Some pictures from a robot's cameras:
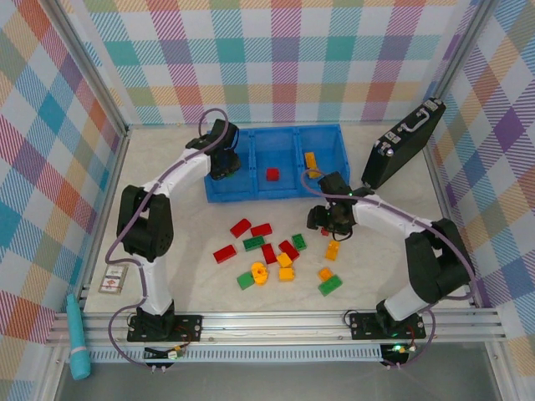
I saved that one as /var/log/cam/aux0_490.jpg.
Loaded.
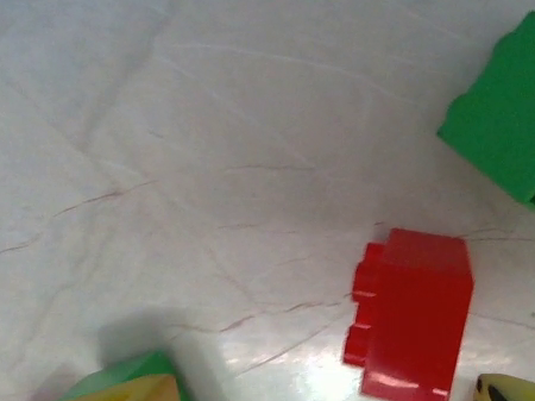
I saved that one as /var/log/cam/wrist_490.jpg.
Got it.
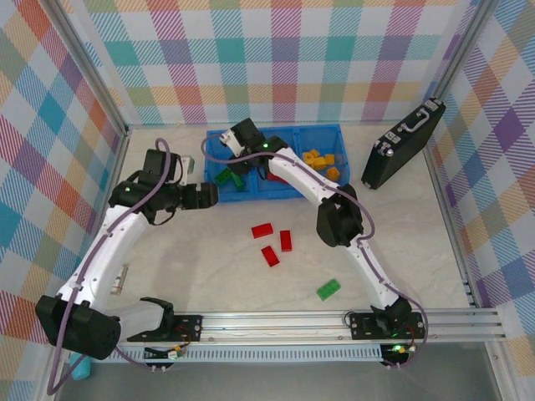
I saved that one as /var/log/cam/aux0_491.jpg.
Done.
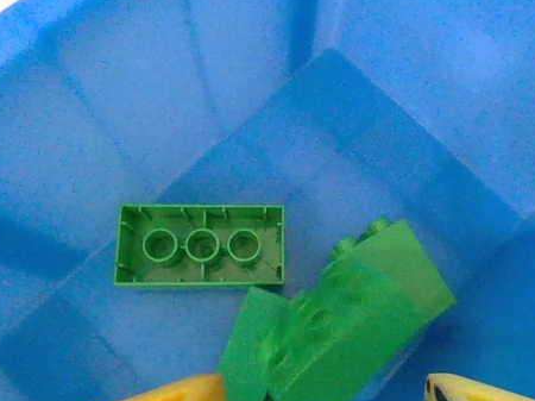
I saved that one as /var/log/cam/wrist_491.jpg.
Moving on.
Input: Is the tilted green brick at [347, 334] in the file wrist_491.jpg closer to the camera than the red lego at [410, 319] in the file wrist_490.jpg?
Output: no
